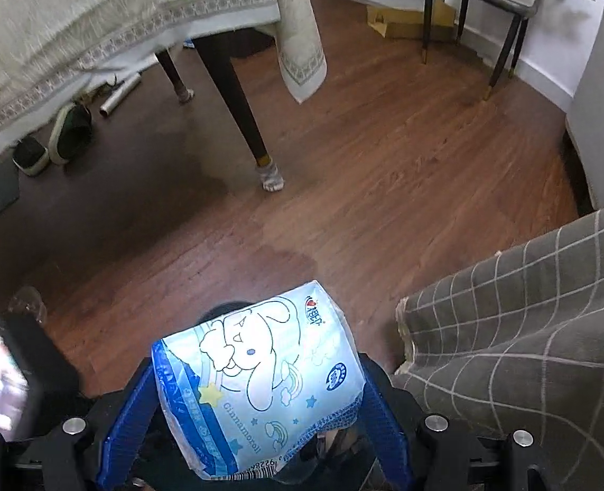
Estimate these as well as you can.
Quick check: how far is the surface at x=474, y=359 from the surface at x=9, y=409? 281 millimeters
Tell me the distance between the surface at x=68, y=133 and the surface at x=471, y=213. 1246 millimeters
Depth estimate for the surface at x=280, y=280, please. 648 millimeters
